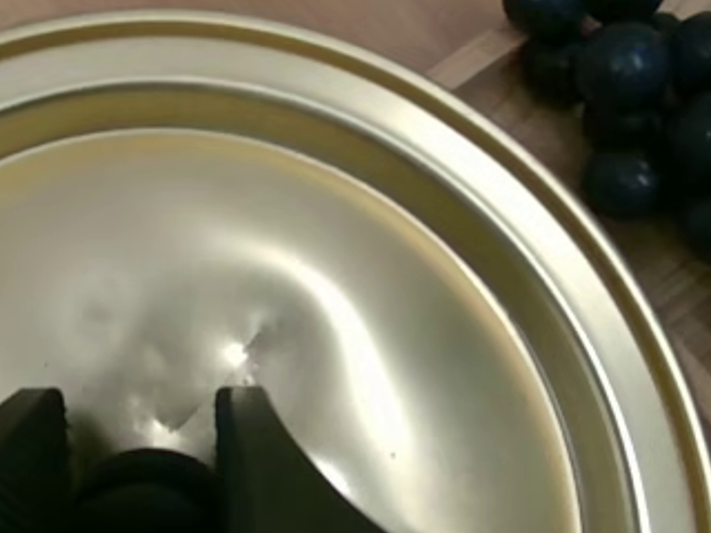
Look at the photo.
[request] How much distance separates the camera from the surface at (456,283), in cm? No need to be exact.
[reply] 16
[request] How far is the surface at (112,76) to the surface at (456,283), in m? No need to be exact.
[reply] 0.07
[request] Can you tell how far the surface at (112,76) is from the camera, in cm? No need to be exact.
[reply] 15
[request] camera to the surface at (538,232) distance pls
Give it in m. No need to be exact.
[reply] 0.15
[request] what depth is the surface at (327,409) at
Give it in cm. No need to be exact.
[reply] 15
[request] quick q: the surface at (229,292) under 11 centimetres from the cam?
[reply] No
